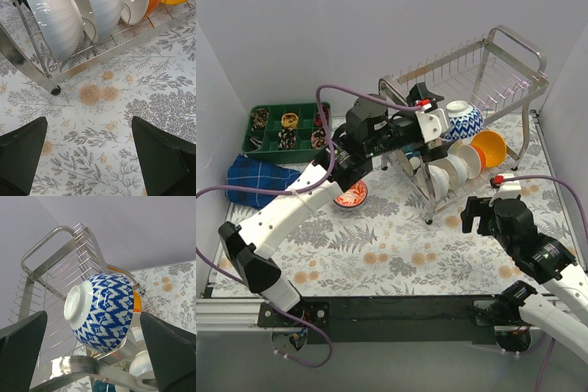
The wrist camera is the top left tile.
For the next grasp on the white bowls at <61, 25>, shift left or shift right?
left
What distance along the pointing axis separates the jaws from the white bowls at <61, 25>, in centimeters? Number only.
14.3
